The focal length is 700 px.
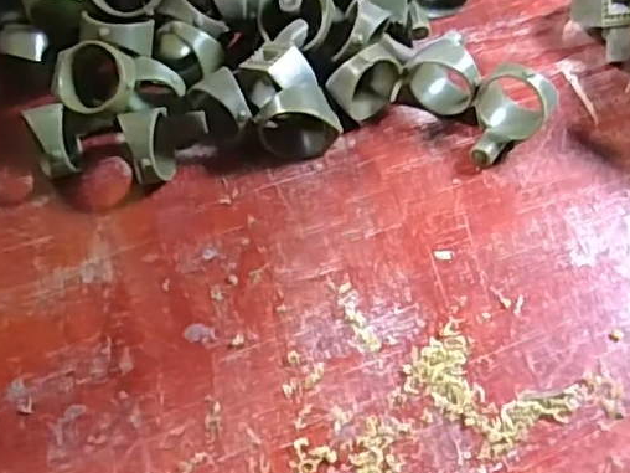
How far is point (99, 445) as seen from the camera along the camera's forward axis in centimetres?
20.2

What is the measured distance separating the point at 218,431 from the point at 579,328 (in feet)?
0.37

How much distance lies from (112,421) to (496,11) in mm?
203

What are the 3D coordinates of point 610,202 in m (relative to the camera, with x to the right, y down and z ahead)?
(0.097, -0.011, 0.229)

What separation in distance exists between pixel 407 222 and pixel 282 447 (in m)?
0.08

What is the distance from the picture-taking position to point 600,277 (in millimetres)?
219

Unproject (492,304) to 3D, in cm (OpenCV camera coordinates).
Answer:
(5.5, 2.1, 21.6)

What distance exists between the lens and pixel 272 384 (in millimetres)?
208

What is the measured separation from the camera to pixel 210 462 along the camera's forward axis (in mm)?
198

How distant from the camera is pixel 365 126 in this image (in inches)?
9.76

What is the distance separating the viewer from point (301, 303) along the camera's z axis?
8.62 inches

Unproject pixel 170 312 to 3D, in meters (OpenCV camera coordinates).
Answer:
(-0.045, 0.024, 0.219)

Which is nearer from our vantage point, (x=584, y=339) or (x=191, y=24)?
(x=584, y=339)

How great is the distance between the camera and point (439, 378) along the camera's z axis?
206 millimetres

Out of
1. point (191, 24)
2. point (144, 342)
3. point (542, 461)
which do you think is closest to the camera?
point (542, 461)

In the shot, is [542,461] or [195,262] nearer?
[542,461]

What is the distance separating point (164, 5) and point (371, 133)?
85mm

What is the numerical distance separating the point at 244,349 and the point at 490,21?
0.16 m

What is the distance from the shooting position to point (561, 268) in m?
0.22

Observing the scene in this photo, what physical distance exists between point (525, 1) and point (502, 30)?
17 mm

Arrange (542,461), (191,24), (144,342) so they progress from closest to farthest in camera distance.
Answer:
(542,461) → (144,342) → (191,24)

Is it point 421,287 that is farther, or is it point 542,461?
point 421,287

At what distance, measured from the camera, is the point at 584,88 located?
0.825ft
